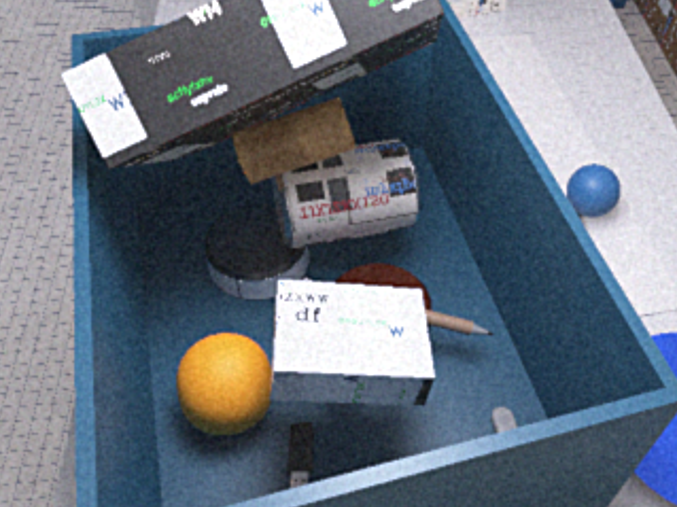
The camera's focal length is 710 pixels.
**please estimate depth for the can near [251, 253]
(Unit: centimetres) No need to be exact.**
59

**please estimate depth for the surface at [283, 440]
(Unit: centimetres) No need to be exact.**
53

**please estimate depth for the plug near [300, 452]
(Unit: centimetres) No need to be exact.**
51

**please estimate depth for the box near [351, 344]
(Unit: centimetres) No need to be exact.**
42

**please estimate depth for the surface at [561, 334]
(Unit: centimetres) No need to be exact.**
48

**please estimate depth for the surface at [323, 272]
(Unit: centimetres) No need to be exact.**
62

